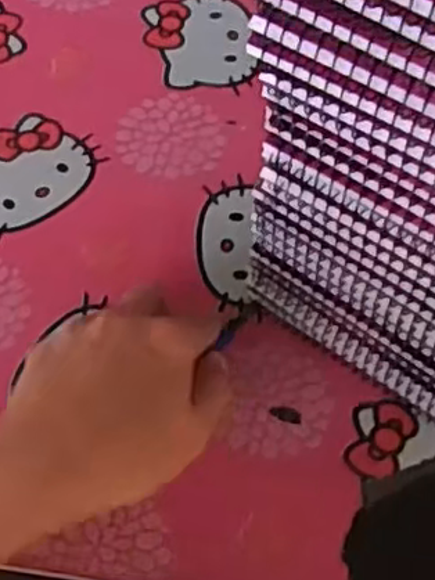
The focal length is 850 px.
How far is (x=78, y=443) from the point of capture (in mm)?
334

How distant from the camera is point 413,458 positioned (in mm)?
445

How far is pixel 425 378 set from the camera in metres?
0.42

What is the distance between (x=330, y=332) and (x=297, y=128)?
0.15 meters

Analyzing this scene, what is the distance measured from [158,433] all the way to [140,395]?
0.70 inches

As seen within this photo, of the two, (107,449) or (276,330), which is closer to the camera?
(107,449)

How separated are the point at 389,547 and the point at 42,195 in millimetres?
276

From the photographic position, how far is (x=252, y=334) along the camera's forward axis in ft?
1.55

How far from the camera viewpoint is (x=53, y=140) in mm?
526

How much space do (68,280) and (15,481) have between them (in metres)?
0.18

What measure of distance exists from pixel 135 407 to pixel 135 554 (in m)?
0.11

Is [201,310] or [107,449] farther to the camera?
[201,310]

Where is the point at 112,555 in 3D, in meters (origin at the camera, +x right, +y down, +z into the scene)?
(-0.052, 0.130, 0.418)

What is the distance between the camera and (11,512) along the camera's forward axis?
0.32m

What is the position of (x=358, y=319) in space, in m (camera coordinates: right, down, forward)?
(0.067, 0.014, 0.415)

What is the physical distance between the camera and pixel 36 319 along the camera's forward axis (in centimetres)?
47.1

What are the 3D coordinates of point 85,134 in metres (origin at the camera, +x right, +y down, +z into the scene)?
(-0.083, -0.097, 0.527)

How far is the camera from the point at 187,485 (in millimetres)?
430

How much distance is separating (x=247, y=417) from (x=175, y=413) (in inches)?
3.99

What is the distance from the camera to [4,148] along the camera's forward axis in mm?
522
